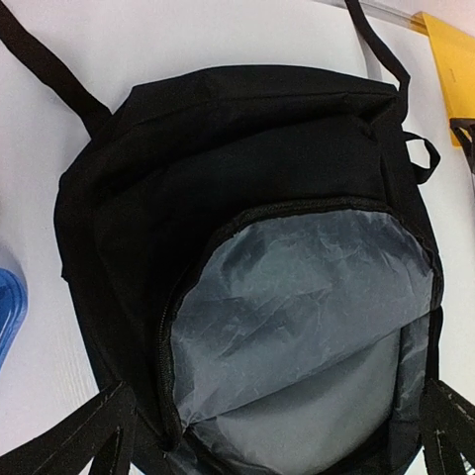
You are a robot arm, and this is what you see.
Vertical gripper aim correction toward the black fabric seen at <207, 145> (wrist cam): up
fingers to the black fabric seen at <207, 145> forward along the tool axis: 6.6 inches
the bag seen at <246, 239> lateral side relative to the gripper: left
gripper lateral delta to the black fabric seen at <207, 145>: left by 2.1 inches
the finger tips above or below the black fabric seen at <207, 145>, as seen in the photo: below
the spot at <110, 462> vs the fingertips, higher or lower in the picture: lower
